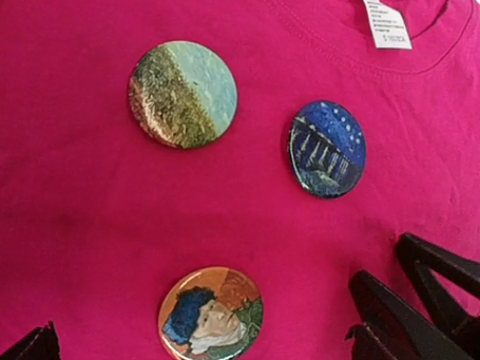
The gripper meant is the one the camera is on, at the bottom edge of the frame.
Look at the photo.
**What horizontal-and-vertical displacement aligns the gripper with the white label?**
9.8 cm to the right and 8.7 cm up

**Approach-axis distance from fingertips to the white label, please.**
~11.6 cm

